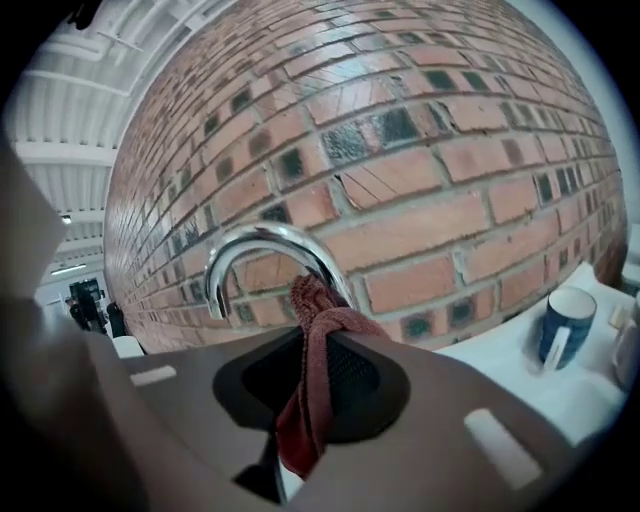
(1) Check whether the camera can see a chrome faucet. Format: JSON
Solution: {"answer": true}
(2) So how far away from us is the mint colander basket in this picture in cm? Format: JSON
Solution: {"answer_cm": null}
